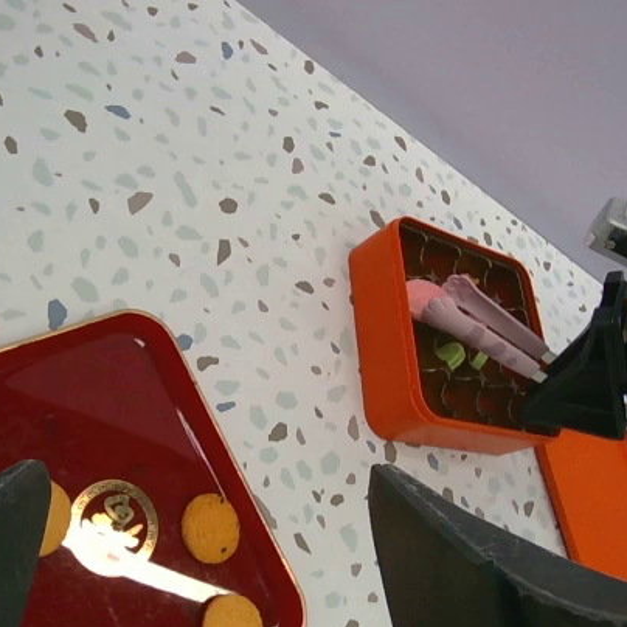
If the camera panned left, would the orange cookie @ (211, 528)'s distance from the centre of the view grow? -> No
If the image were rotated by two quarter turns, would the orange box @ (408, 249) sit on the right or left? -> Left
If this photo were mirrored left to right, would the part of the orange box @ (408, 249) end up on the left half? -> Yes
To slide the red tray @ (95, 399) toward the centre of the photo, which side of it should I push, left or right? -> Left
